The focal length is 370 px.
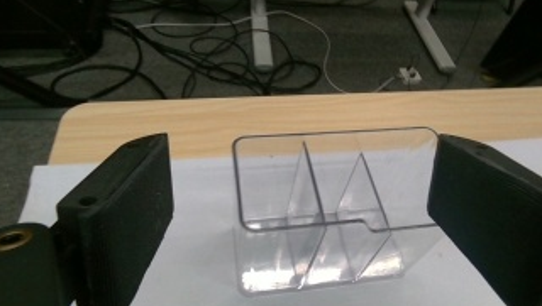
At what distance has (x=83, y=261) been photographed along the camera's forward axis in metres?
0.070

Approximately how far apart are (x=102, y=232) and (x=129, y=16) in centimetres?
163.4

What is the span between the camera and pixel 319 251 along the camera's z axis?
21.6cm

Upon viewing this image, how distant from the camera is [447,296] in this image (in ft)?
0.877

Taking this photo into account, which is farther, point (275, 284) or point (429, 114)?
point (429, 114)

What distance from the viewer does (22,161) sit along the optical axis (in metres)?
1.046

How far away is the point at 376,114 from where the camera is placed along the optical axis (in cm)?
41.1

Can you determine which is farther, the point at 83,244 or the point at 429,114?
the point at 429,114

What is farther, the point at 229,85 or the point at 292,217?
the point at 229,85

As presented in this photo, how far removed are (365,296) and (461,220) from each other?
0.189m

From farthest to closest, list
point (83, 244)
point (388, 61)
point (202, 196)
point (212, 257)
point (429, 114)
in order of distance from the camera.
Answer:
point (388, 61), point (429, 114), point (202, 196), point (212, 257), point (83, 244)

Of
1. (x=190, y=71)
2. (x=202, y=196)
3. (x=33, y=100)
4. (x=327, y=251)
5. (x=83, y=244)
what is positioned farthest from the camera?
(x=190, y=71)

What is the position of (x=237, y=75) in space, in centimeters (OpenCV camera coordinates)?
(-11.9, -28.0, 133.0)

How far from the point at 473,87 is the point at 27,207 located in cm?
148.3

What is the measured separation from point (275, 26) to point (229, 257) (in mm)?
1396

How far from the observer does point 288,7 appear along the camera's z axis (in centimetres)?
163.3

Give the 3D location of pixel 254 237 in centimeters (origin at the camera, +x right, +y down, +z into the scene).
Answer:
(-0.9, 4.6, 19.9)

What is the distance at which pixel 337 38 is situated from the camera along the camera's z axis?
1.518 meters

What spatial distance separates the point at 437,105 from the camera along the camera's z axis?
0.426m

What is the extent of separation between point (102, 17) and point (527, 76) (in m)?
1.539

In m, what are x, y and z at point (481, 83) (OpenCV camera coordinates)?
(0.814, -0.268, 1.397)

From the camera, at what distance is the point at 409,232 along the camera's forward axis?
0.208 meters

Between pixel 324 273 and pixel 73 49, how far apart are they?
136.6cm
